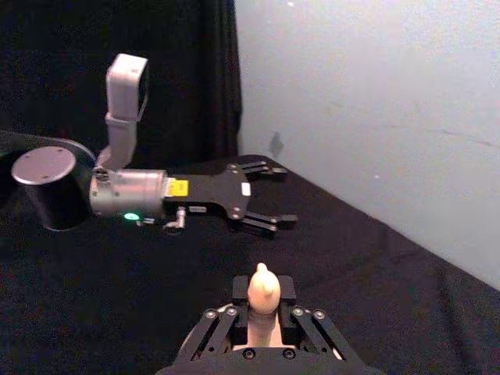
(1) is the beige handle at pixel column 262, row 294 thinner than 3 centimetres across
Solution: Yep.
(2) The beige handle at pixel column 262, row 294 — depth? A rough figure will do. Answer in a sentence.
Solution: Relative to the camera, the beige handle at pixel column 262, row 294 sits at a depth of 14 centimetres.
